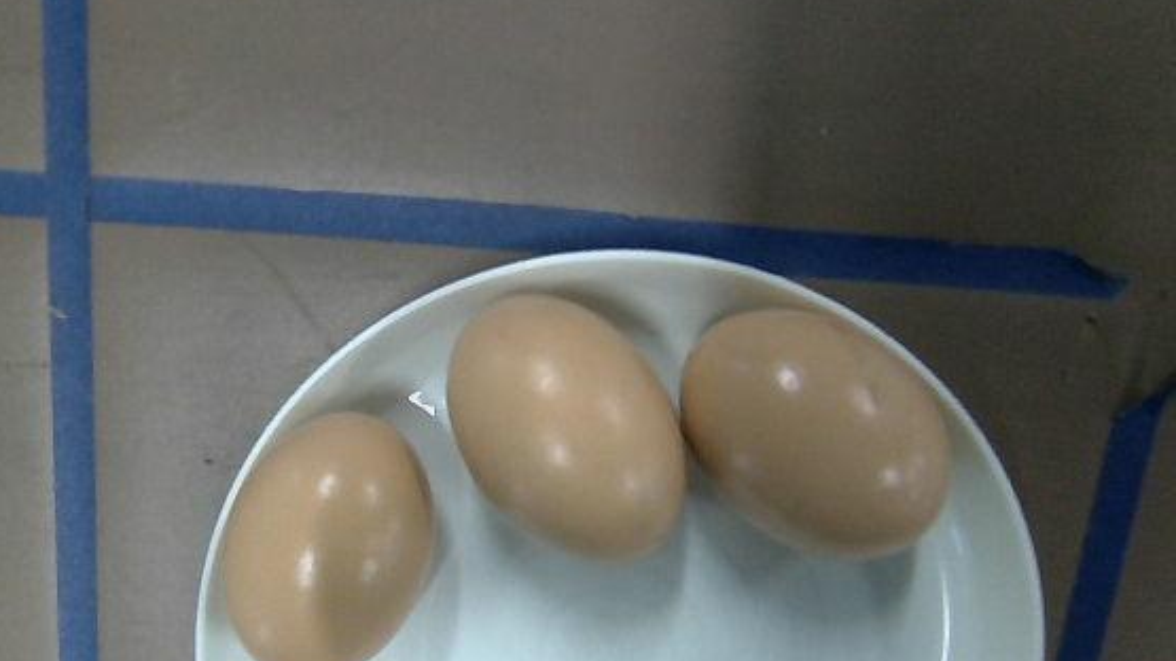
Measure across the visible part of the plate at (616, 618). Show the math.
Actual span ≈ 19.6 cm
Endpoints: (198, 618), (1041, 618)
Span in the image = 1041 - 198 = 843 px
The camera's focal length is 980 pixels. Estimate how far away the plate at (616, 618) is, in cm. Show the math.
Depth = focal length × actual span / span in the image = 980 × 19.6 / 843 = 22.8 cm
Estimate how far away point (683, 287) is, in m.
0.212
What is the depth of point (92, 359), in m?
0.241
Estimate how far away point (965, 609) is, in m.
0.229
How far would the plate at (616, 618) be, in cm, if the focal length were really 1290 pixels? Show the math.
Depth = focal length × actual span / span in the image = 1290 × 19.6 / 843 = 30.0 cm
